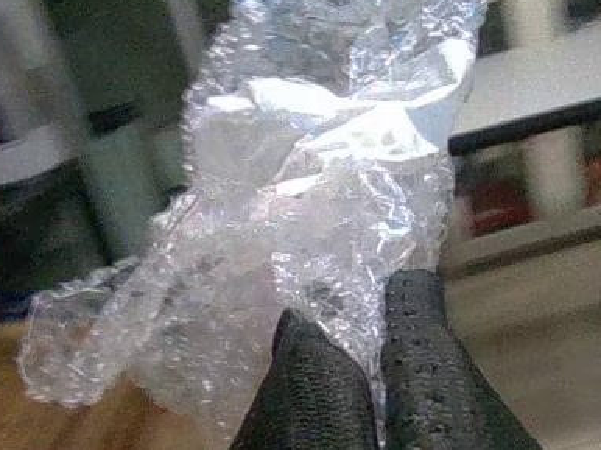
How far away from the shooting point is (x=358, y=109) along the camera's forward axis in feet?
0.405

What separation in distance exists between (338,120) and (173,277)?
4.4 centimetres

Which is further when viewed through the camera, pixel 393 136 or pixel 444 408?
pixel 393 136

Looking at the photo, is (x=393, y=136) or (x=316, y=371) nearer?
(x=316, y=371)

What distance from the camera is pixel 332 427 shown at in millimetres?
62

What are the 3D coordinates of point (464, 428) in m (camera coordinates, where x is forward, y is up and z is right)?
(0.060, -0.020, 0.016)

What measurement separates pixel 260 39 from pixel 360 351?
8.1 centimetres

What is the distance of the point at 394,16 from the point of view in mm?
127

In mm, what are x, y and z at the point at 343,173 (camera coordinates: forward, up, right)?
(114, 9, 8)

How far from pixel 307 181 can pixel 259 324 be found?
0.027m

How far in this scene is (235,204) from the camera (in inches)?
4.74

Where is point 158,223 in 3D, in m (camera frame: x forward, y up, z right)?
(0.137, 0.000, -0.031)

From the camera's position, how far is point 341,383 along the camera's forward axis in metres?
0.068

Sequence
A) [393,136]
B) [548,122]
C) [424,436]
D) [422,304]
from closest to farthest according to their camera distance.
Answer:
1. [424,436]
2. [422,304]
3. [393,136]
4. [548,122]

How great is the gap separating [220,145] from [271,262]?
3.5cm

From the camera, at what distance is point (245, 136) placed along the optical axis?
12.8 centimetres

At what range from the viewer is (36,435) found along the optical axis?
89.1cm

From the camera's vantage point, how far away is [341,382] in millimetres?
68

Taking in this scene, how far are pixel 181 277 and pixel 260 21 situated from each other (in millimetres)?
57

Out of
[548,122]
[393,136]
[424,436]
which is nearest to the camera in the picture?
[424,436]

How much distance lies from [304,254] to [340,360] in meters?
0.033

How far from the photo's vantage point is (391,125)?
0.120m
